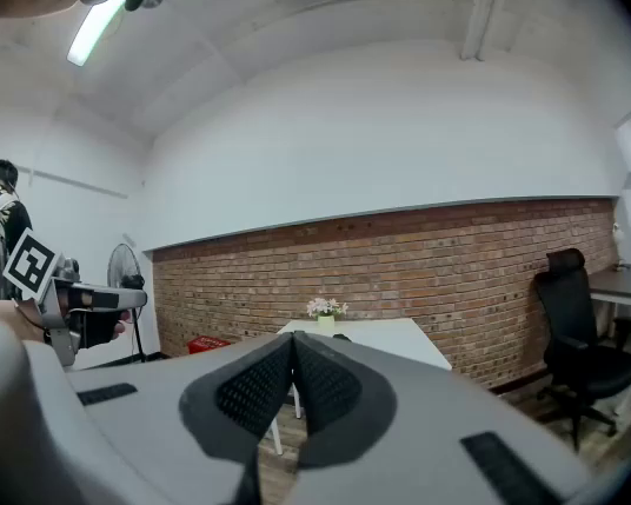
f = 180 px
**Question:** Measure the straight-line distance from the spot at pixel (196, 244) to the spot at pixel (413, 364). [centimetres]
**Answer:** ~190.1cm.

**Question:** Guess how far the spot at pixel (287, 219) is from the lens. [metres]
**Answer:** ~1.136m.

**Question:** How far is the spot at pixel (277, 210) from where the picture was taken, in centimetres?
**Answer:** ~115.9cm.

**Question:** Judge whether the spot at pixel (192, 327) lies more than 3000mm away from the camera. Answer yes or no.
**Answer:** No.

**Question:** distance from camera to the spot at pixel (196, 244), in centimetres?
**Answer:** ~152.3cm.

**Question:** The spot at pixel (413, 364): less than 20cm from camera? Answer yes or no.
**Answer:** Yes.

